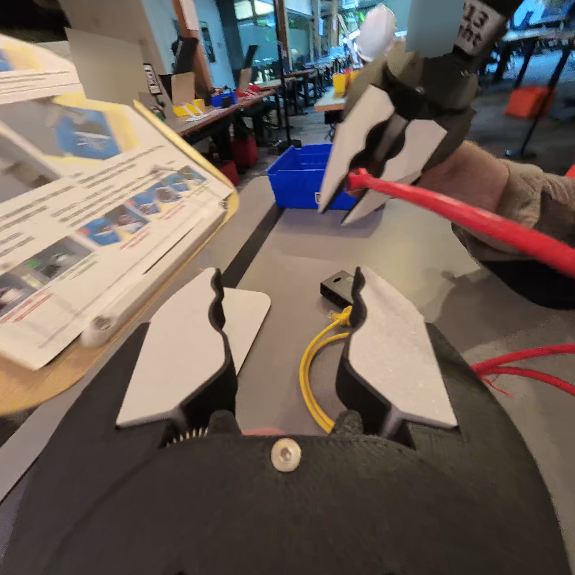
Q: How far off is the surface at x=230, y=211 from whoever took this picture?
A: about 0.339 metres
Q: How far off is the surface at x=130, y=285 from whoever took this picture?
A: about 0.206 metres
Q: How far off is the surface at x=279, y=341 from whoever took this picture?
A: about 0.359 metres
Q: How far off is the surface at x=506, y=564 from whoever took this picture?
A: about 0.037 metres
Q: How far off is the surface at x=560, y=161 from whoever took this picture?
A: about 2.236 metres
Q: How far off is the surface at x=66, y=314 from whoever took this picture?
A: about 0.183 metres
